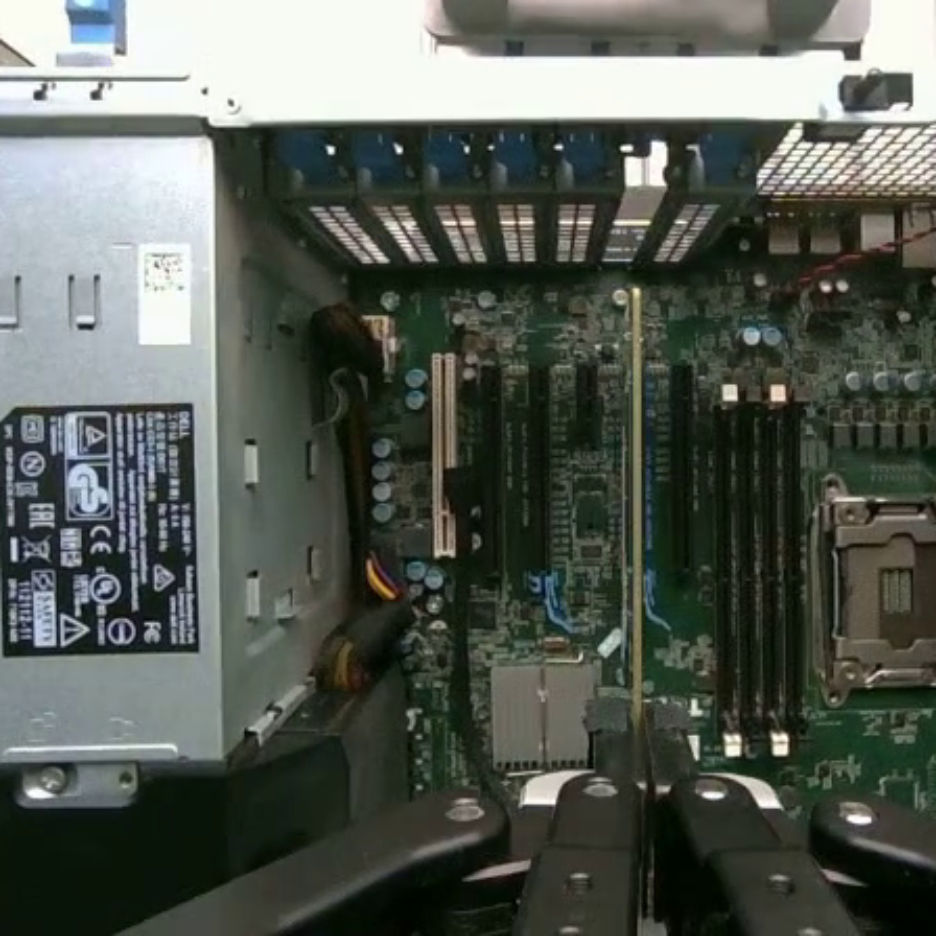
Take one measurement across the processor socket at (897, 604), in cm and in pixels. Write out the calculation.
True size ≈ 8.3 cm
Edge pixels: (894, 498), (901, 686)
Size in pixels = √((901 − 894)² + (686 − 498)²) = 188 px
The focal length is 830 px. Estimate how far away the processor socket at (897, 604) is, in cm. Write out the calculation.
Depth = focal length × true size / size in pixels = 830 × 8.3 / 188 = 36.6 cm
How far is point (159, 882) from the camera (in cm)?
20.9
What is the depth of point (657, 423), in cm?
36.0
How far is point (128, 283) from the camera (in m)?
0.21
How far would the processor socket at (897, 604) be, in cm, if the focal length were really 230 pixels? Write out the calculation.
Depth = focal length × true size / size in pixels = 230 × 8.3 / 188 = 10.2 cm
